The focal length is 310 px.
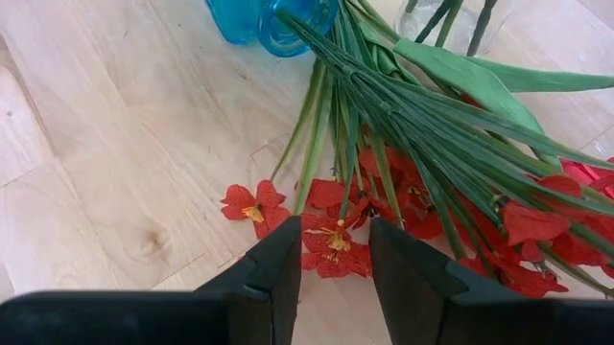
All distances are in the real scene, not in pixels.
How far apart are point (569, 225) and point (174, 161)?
187 millimetres

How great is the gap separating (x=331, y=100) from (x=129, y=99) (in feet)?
0.405

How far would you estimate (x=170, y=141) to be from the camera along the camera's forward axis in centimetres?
18.1

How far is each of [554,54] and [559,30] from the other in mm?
19

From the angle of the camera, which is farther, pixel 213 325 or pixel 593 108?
pixel 593 108

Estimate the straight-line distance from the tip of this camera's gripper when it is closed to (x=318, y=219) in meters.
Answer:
0.047

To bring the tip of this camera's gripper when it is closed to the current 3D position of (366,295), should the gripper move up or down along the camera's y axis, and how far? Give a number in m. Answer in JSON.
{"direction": "down", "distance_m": 0.043}

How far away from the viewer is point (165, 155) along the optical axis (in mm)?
179

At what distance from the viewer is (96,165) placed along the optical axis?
6.99 inches

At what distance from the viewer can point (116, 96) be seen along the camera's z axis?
0.190 meters

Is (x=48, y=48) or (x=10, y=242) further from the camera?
(x=48, y=48)

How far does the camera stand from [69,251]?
0.164 meters

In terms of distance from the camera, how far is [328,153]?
176 mm

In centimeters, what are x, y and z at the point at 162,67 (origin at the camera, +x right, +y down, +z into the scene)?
(-9.1, -6.8, 19.5)

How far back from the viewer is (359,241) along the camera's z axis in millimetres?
158

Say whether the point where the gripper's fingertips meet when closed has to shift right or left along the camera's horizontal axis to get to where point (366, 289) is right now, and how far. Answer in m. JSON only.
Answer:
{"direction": "right", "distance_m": 0.020}

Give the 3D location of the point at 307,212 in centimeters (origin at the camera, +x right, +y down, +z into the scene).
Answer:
(0.0, 2.0, 16.3)

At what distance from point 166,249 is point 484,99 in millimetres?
179

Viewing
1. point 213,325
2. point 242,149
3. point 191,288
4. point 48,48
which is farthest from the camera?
point 48,48

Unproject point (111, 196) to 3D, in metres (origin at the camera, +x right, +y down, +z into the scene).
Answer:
(-0.109, 0.012, 0.172)

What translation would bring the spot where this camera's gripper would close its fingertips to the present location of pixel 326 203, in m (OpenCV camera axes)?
(-0.001, -0.004, 0.047)

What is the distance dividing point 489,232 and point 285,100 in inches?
5.01

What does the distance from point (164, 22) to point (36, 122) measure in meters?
0.100

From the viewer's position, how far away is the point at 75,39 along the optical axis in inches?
7.95

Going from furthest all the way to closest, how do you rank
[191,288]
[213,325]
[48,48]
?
[48,48], [191,288], [213,325]

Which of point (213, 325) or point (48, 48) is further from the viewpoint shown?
point (48, 48)

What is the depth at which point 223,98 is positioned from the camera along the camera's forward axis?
0.189 m
